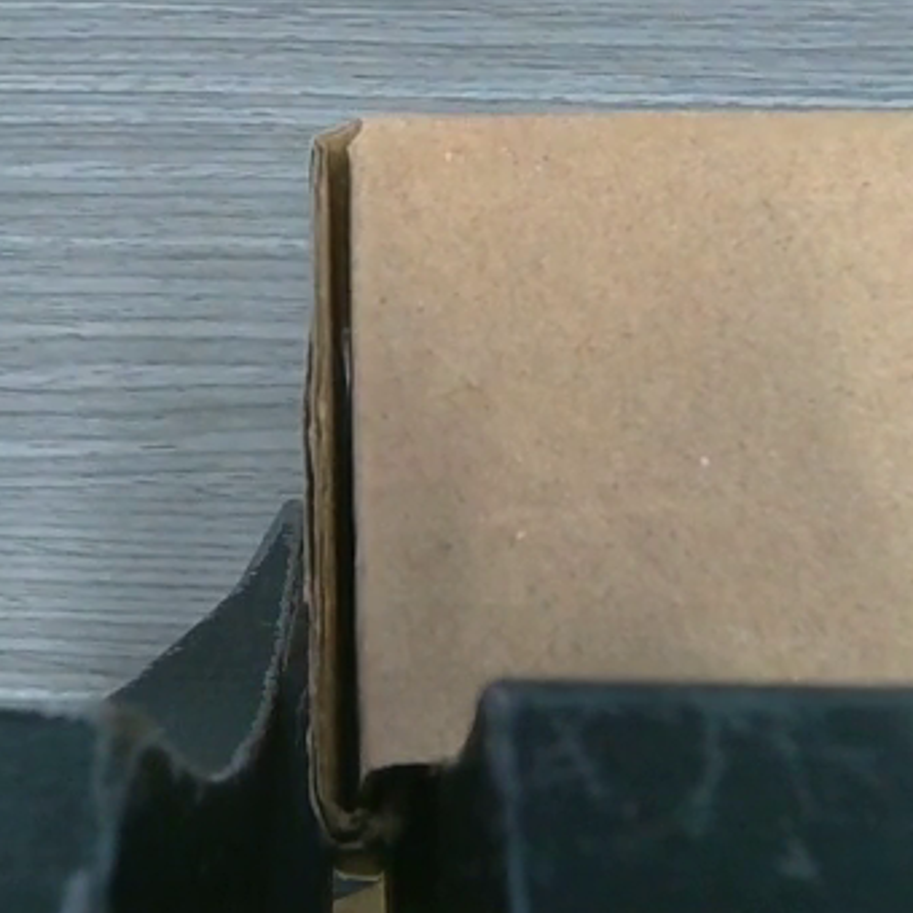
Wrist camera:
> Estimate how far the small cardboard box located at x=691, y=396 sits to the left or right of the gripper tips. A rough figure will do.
right: 2 cm
